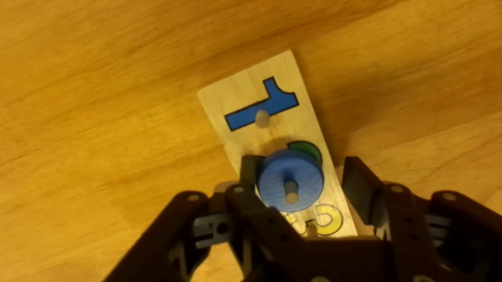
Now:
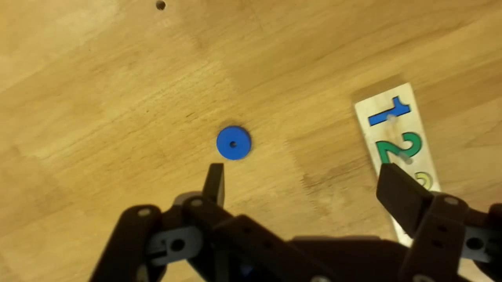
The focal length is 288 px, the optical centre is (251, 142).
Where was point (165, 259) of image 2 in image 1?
on the gripper
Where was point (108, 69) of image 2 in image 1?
out of view
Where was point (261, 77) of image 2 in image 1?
[36, 78]
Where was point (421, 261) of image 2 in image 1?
on the gripper
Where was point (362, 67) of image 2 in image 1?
[213, 71]
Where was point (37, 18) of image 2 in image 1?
out of view
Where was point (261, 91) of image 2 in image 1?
[42, 102]
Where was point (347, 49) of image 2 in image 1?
[181, 37]
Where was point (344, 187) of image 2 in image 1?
hidden
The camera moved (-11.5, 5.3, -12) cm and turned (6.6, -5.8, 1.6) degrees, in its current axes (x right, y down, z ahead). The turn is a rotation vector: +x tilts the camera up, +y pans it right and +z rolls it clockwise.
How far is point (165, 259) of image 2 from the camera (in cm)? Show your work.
In image 1: it moves with the camera, so can't triangulate
Depth by eye: about 11.1 cm
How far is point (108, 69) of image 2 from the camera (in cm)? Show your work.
In image 1: out of view, so can't triangulate
Depth by eye: about 31.3 cm
